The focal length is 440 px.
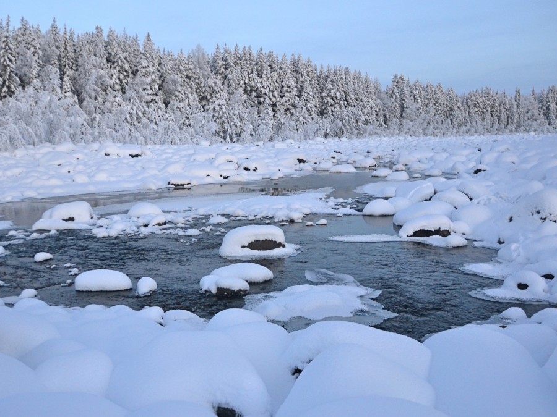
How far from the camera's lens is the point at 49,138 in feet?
98.0

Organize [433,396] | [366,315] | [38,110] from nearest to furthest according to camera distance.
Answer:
[433,396], [366,315], [38,110]

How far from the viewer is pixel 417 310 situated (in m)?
6.28

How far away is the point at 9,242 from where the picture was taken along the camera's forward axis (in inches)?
389

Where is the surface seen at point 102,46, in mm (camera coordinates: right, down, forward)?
(-17688, -16294, 42984)

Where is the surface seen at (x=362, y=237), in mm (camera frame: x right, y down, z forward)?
(1979, 684, 10442)

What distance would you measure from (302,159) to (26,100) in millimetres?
19638

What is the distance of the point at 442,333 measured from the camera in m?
3.79

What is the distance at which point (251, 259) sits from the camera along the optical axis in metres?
8.79

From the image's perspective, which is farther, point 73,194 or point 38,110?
point 38,110

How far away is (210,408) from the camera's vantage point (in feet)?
9.36

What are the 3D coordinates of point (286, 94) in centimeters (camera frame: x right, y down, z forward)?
(100, -1414, 5447)

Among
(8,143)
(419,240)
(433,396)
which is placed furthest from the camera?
(8,143)

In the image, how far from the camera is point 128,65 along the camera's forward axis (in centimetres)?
4299

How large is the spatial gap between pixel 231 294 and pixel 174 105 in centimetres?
4073

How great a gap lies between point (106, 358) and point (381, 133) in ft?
217

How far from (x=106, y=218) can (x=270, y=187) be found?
29.1ft

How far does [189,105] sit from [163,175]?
2528cm

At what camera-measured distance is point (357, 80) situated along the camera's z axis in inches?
2663

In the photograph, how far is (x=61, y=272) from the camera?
7.85 metres

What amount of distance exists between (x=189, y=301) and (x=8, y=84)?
1321 inches

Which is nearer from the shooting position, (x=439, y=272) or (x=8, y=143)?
(x=439, y=272)

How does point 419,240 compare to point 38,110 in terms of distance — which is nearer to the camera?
point 419,240
